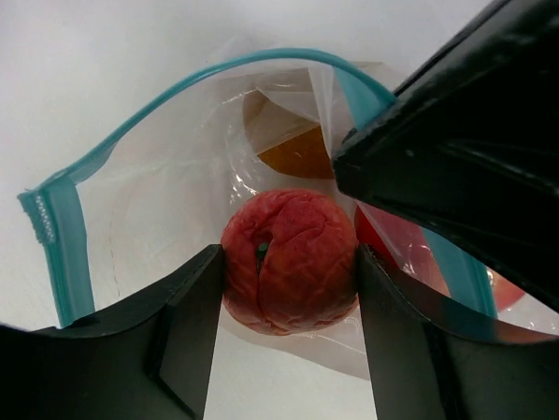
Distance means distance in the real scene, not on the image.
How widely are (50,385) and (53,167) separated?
0.186 meters

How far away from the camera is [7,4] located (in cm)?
19.9

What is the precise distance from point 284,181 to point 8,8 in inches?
6.94

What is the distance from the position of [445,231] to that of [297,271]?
0.207 feet

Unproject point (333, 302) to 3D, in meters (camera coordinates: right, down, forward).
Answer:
(0.019, 0.033, 0.130)

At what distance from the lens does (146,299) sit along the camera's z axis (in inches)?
3.57

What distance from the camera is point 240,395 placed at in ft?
0.688

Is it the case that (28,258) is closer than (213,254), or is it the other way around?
(213,254)

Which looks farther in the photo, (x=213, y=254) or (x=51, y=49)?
(x=51, y=49)

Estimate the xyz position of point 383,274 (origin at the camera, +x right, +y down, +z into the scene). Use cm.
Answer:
(3.1, 1.9, 10.7)

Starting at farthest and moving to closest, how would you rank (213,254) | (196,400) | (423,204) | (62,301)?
(62,301)
(213,254)
(196,400)
(423,204)

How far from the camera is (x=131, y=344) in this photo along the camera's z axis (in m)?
0.064

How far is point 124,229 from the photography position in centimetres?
20.2

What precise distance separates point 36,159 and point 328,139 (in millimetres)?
161

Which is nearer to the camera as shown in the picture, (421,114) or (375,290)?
(421,114)

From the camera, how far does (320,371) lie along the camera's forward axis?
0.696 feet

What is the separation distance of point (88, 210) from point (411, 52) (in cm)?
20.3

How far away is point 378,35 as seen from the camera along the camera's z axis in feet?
0.679

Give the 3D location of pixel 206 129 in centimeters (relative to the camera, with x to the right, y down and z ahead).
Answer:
(-4.1, -4.5, 20.5)

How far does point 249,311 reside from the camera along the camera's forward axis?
0.137 m

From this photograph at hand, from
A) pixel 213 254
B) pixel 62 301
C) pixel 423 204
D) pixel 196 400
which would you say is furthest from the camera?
pixel 62 301

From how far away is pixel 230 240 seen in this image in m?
0.145

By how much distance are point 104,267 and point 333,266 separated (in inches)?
5.42
